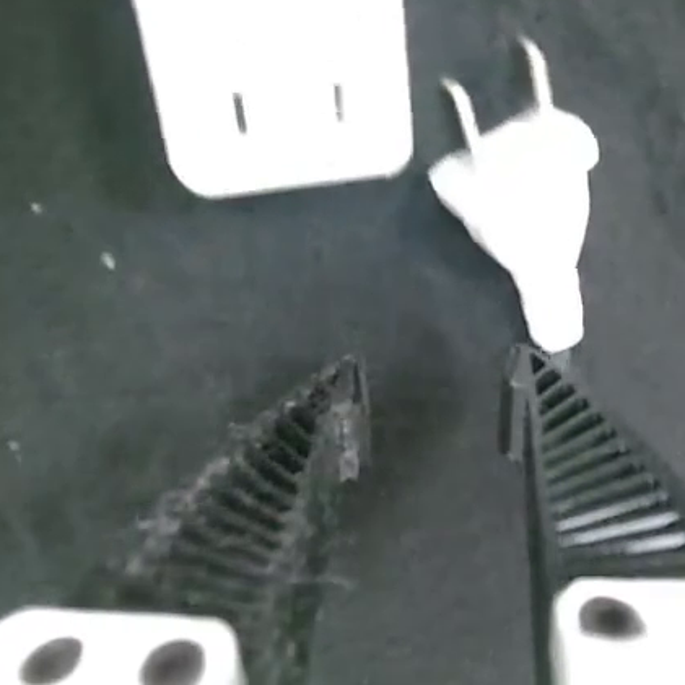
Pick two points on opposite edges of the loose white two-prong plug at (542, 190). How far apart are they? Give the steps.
True span: about 2.7 cm
Endpoints: (470, 237), (599, 154)
Span in the image = sqrt((599 - 470)^2 + (237 - 154)^2) = 153 px
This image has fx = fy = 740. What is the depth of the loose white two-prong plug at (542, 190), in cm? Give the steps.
Depth = focal length * true span / span in the image = 740 * 2.7 / 153 = 13.1 cm
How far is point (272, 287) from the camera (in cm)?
11.9
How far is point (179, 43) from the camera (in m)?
0.08
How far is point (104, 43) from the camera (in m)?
0.10
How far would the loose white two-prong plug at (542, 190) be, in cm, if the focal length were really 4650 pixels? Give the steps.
Depth = focal length * true span / span in the image = 4650 * 2.7 / 153 = 82.1 cm
